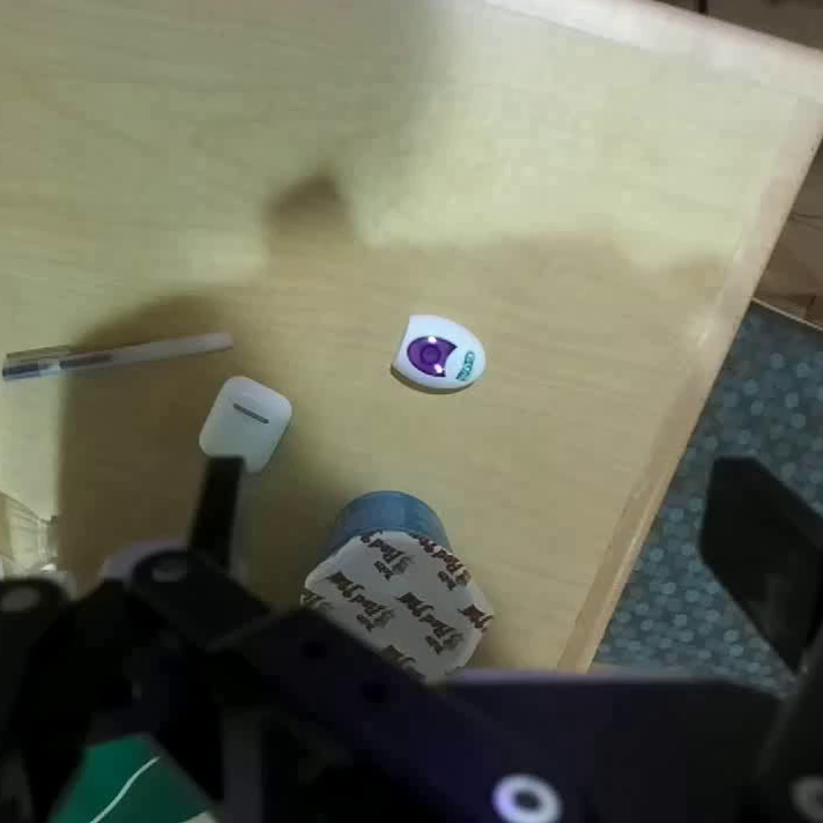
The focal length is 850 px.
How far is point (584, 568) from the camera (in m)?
0.52
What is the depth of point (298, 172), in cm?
46.2
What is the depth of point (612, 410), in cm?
48.3
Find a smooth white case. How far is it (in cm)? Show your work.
Location: (242, 437)
Endpoints: (212, 408), (279, 440)
Span in the image = sqrt((279 - 212)^2 + (440 - 408)^2) = 74 px
Real span ≈ 4.3 cm
Distance = focal length * real span / span in the image = 850 * 4.3 / 74 = 49.4 cm
